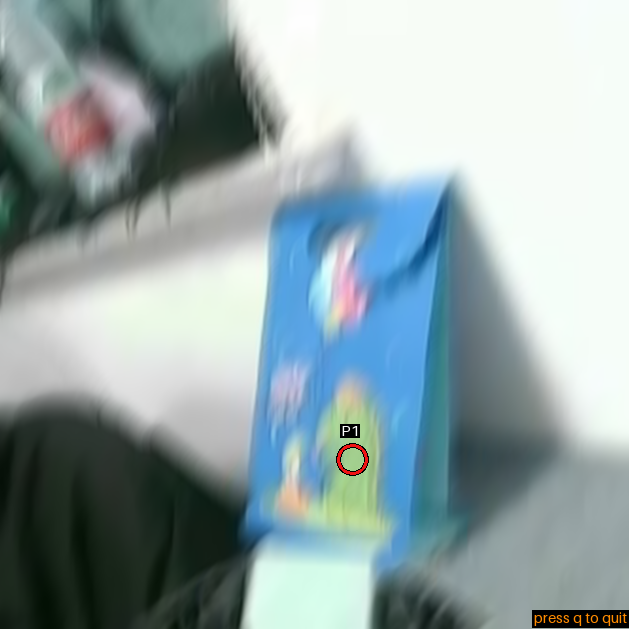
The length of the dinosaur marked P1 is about 10.2cm.
